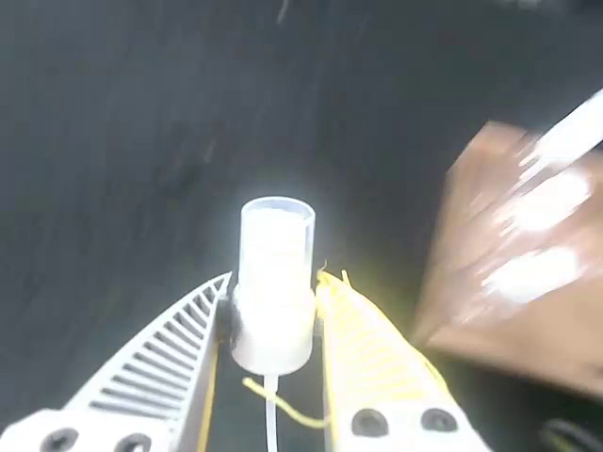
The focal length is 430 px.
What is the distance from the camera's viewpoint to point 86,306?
38.2 cm

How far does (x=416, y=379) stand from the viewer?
0.089 meters

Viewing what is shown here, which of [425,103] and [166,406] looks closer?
[166,406]

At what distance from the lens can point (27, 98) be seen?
469 mm

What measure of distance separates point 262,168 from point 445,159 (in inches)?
6.86

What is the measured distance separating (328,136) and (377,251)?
126 millimetres

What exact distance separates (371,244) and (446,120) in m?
0.149

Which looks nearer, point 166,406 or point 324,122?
point 166,406

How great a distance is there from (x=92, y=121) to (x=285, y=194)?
0.730ft

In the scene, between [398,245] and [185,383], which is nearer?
[185,383]

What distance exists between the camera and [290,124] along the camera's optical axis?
1.412 ft

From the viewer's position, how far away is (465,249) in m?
0.364

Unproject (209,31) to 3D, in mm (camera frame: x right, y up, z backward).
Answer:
(-91, 211, -481)

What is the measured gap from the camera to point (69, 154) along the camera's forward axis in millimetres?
439

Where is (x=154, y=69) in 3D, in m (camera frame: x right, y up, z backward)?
(-0.150, 0.165, -0.471)

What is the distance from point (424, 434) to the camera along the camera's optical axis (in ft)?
0.243

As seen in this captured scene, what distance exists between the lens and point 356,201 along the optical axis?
397 mm
